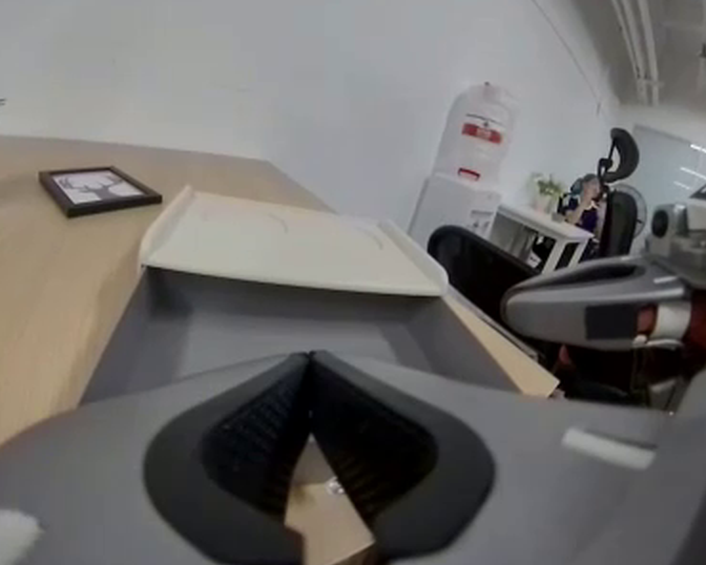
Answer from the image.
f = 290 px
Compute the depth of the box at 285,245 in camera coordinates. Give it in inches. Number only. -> 9.2
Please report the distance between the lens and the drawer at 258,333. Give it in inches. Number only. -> 8.9
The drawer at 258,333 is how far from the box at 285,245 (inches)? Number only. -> 3.0
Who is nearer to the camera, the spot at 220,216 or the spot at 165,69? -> spot at 220,216
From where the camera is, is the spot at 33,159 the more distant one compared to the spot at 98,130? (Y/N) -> N
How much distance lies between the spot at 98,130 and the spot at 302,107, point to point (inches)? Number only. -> 27.0
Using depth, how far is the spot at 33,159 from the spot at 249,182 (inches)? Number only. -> 19.9
